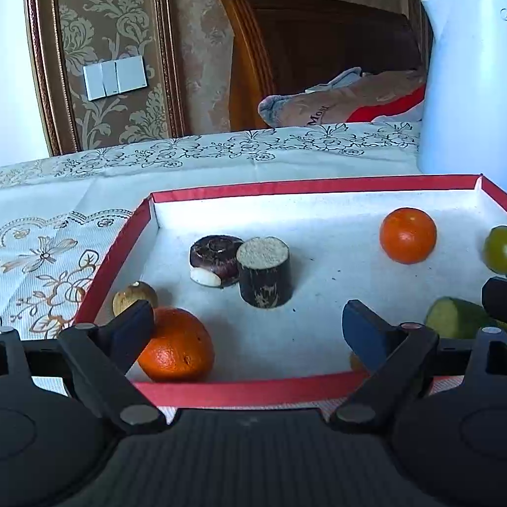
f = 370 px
Tell me how long the sugarcane stub is, end to end. (Unit: meters) Leave out the unit.
Answer: 0.045
how far is it the red-rimmed tray at (302,184) to the green tomato at (504,248)
(Unit: meters) Leave out the unit.
Answer: 0.175
Which is closer: the white electric kettle, the sugarcane stub?
Answer: sugarcane stub
Is it the tangerine or the red-rimmed tray that's farther from the camera?
Answer: red-rimmed tray
Find which of the green tomato and the large orange lies farther from the camera.
Answer: green tomato
